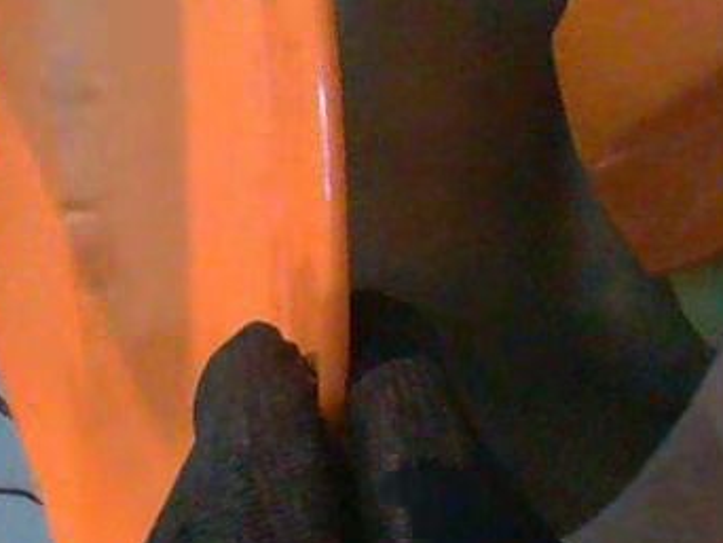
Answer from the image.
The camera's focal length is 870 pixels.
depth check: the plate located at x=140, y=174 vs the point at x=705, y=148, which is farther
The point at x=705, y=148
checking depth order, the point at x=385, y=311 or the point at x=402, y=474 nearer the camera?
The point at x=402, y=474
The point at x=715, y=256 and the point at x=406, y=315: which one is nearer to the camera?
The point at x=406, y=315
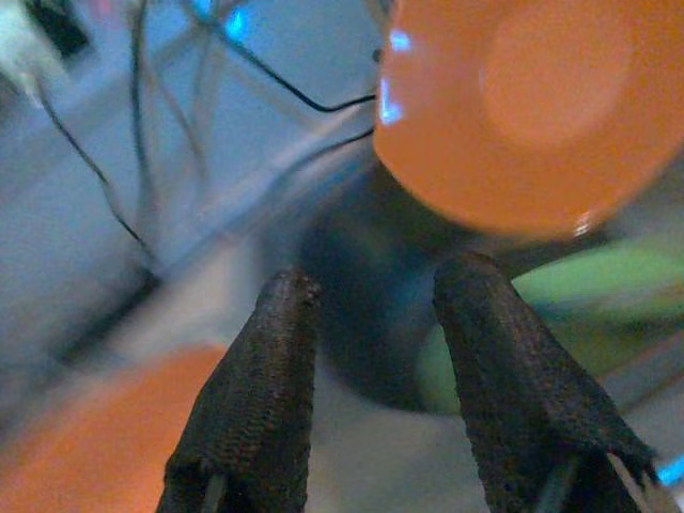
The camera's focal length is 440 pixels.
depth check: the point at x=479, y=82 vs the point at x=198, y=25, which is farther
The point at x=198, y=25
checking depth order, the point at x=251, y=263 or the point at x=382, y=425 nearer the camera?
The point at x=382, y=425
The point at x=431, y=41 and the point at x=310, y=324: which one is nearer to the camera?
The point at x=310, y=324
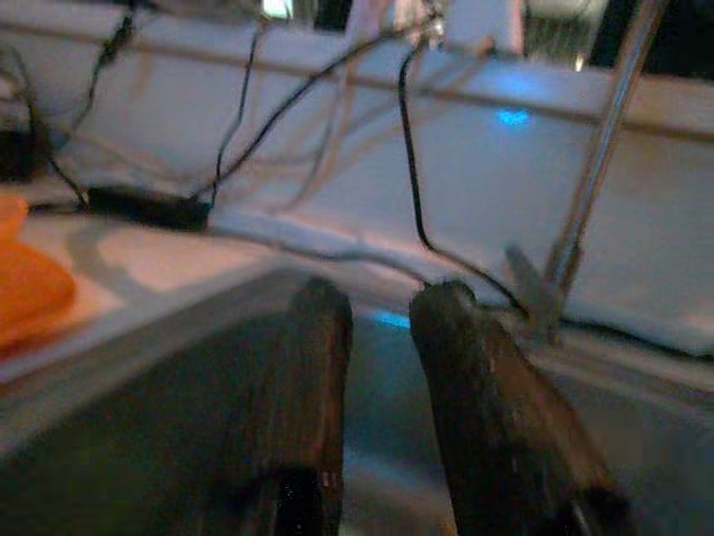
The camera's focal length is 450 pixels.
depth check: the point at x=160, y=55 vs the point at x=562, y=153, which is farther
The point at x=160, y=55
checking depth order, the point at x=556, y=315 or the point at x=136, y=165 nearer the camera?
The point at x=556, y=315
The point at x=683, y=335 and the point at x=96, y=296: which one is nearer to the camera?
The point at x=96, y=296
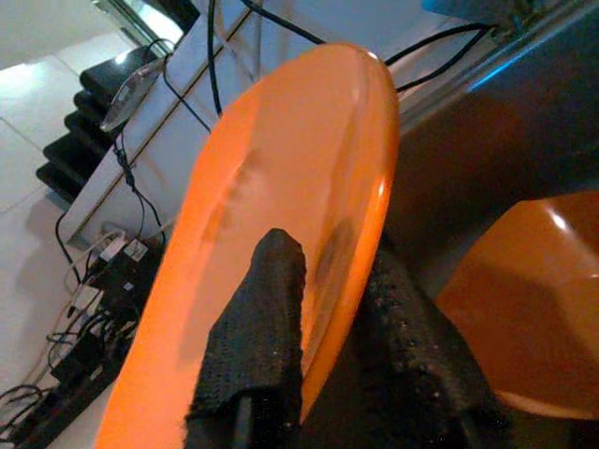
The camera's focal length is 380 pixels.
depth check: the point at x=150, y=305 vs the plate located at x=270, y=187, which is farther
The point at x=150, y=305
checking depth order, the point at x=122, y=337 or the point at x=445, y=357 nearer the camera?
The point at x=445, y=357
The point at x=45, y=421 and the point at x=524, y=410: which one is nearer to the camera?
The point at x=524, y=410
